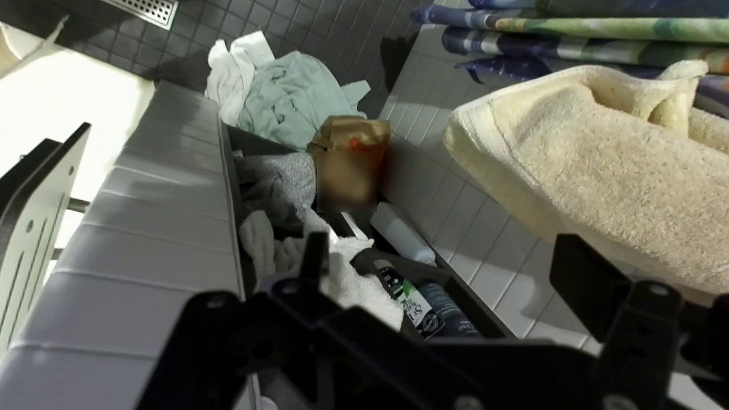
What's the camera's distance to the tiled floor at (336, 37)? A rough figure will do. Say it as you would aloud. One hundred fourteen centimetres.
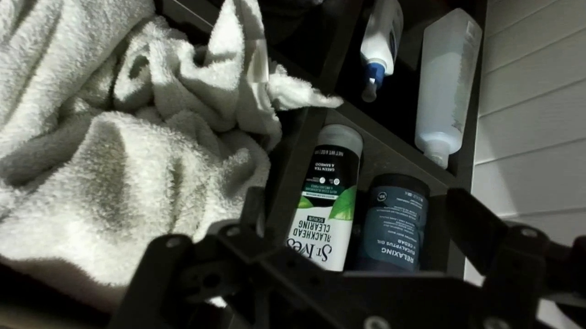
What's the camera's distance to the dark blue bottle at (394, 220)? A rough figure will do. Say it as you would aloud. Thirty-five centimetres.
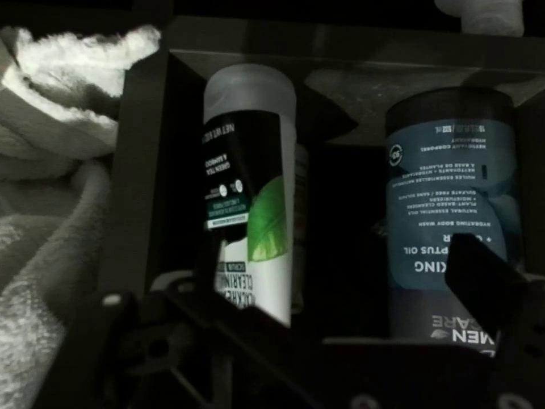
What's the camera's distance to the tube at (252, 170)? A rough figure will do. Say it as you would aloud. Eighteen centimetres.
